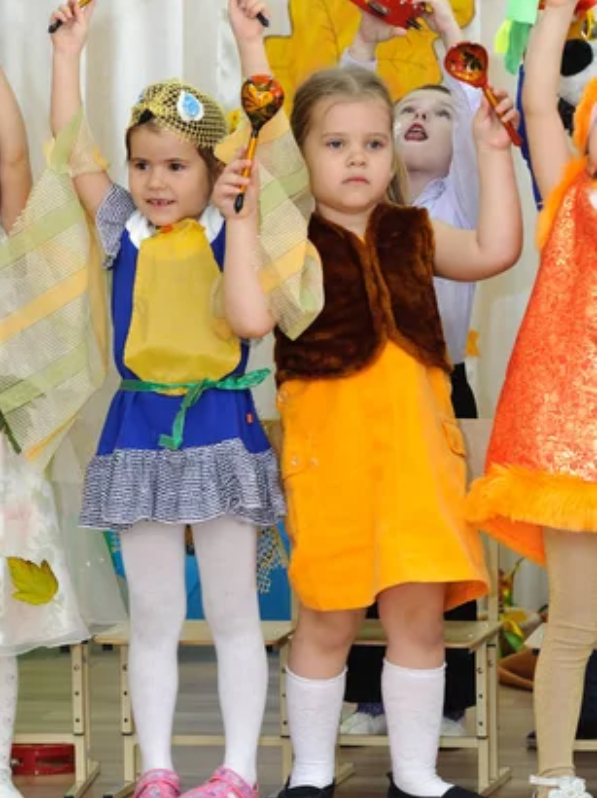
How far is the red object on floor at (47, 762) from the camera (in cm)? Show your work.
Opposite edges: (11, 760), (74, 760)
Actual span ≈ 10.9 cm
Apparent span = 74 - 11 = 63 px
Focal length ≈ 2930 px
Distance from the camera = focal length × actual span / apparent span = 2930 × 10.9 / 63 = 506.9 cm
